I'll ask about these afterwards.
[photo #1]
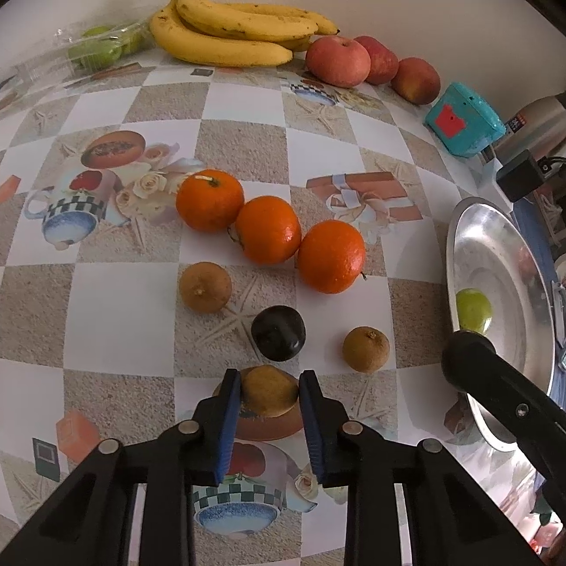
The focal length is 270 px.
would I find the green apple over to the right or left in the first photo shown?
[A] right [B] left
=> [A] right
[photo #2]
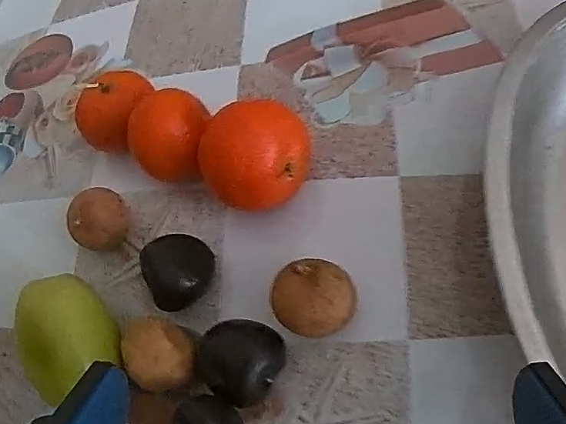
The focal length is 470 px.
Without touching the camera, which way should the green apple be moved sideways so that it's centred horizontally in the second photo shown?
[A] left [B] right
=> [B] right
